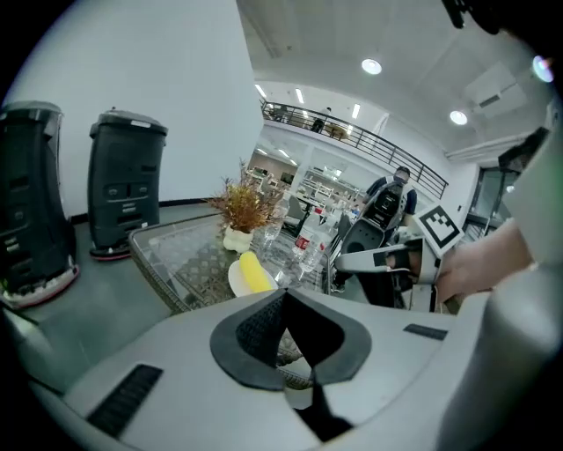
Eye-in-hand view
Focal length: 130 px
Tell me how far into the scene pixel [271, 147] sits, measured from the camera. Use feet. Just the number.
15.7
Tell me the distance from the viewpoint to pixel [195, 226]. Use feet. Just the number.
1.6
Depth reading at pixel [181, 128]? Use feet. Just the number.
4.1
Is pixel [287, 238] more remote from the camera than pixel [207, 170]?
no
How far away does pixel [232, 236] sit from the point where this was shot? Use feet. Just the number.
1.3
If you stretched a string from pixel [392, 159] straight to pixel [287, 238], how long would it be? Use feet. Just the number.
17.1
